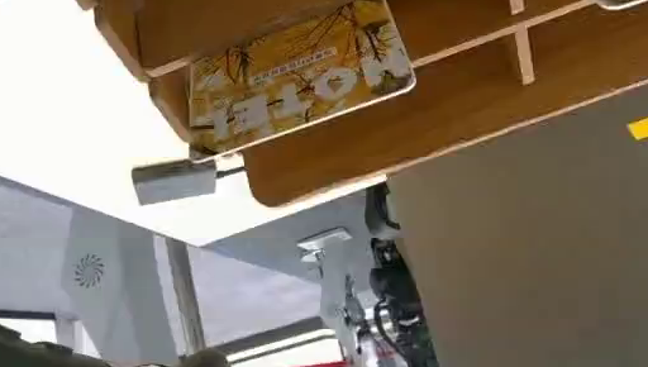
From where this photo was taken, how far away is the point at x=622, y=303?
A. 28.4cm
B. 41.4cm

A

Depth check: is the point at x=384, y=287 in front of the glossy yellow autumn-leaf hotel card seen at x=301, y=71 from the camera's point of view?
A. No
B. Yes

A

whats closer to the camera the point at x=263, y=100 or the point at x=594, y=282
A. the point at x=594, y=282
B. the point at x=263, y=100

B

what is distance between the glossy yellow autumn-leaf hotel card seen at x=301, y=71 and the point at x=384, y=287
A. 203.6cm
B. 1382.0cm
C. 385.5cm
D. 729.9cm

A

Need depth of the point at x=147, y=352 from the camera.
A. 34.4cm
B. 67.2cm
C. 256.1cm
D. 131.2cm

D

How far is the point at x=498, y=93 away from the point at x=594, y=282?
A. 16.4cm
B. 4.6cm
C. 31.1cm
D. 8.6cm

A

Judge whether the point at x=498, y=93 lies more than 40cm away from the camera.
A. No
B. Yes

A

